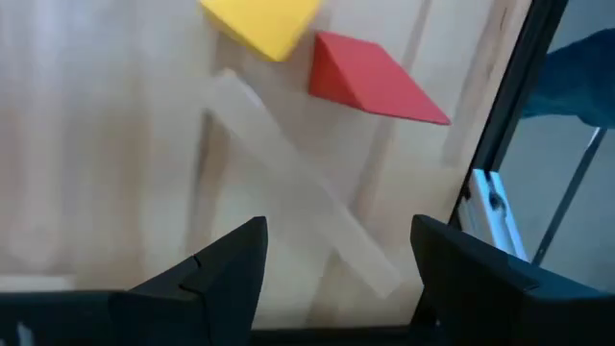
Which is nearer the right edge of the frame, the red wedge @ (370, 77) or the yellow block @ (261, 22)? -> The red wedge
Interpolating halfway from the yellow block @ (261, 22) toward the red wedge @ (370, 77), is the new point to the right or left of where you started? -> Right
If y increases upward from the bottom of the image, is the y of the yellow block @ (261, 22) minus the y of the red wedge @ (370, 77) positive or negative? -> Positive
